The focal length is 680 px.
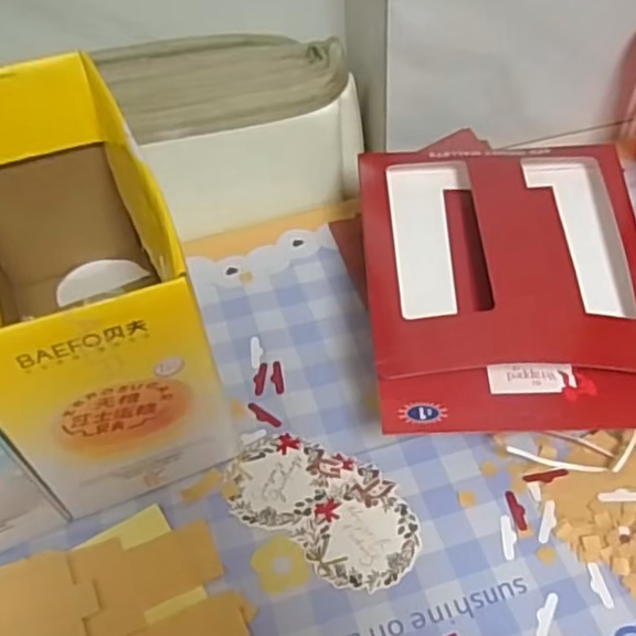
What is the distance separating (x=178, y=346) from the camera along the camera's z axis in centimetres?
35.4

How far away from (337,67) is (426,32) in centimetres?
7.0

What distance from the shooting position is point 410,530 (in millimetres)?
395

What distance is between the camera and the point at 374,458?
17.06 inches

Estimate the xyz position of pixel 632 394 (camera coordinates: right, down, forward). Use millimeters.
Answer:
(196, 50, 403)

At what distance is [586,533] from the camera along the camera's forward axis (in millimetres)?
380

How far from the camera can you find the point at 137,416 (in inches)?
14.86

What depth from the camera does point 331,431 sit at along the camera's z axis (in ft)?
1.48

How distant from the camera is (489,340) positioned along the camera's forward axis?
427mm

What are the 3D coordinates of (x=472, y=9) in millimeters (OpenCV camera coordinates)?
(118, -218, 538)

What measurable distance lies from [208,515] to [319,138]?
307 millimetres

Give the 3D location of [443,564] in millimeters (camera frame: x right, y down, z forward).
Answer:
(75, 148, 380)

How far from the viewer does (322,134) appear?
56.4 cm

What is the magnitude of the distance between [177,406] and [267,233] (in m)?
0.24

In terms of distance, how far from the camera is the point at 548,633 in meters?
0.35

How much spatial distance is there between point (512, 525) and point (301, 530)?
12.9 cm
